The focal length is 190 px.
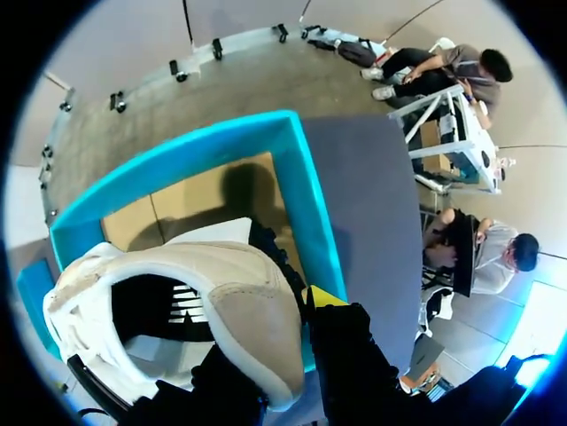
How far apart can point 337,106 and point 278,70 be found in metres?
0.493

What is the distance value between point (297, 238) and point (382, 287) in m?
0.250

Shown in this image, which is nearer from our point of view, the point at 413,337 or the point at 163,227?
the point at 163,227

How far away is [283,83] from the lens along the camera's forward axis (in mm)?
1011

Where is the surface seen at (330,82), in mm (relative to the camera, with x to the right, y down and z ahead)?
(253, -1006, 1097)

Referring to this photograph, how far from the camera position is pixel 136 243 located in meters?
0.232

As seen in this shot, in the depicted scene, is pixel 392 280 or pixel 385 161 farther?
pixel 392 280

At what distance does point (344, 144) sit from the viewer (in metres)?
0.324

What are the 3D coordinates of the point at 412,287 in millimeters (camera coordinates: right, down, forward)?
(319, 188, 414)

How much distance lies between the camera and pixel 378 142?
34.3cm

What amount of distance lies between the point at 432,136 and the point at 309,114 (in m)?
0.783

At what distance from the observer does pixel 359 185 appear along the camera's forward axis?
0.338 meters

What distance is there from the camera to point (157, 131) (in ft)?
2.707

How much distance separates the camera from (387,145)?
1.150 ft

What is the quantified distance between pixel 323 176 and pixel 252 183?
0.409 ft

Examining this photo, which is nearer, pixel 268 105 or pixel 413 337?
pixel 413 337

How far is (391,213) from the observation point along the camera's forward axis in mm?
365
